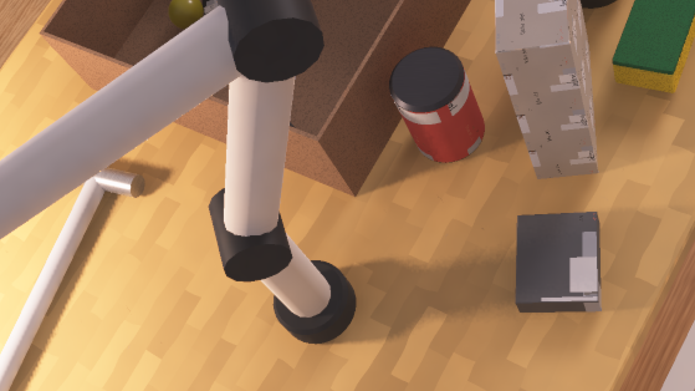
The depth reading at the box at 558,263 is 37.3 inches.
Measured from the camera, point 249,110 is 27.9 inches away.
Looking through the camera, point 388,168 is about 42.6 inches away.
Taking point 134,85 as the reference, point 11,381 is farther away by 17.0 inches.
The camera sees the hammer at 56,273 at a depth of 44.4 inches.
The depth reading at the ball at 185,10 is 48.0 inches.
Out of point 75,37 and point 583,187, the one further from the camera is point 75,37.
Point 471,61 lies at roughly 43.7 inches from the camera.
